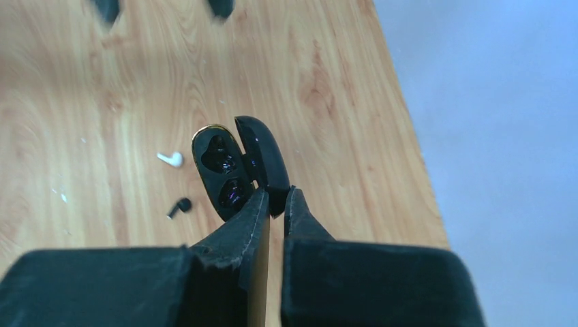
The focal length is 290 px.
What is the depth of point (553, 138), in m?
0.293
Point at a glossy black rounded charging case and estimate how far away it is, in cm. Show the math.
Position in the image: (230, 168)
Endpoints: (203, 183), (281, 157)
Size in the image = sqrt((281 - 203)^2 + (183 - 157)^2) = 82 px
Actual size ≈ 4.0 cm
Distance = focal length * actual size / size in the image = 290 * 4.0 / 82 = 14.1 cm
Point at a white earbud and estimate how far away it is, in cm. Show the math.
Position in the image: (173, 160)
Endpoints: (161, 159), (183, 159)
Size in the image = 183 - 161 = 22 px
Actual size ≈ 2.7 cm
Distance = focal length * actual size / size in the image = 290 * 2.7 / 22 = 35.6 cm
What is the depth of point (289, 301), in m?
0.030
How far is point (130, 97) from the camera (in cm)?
37.7
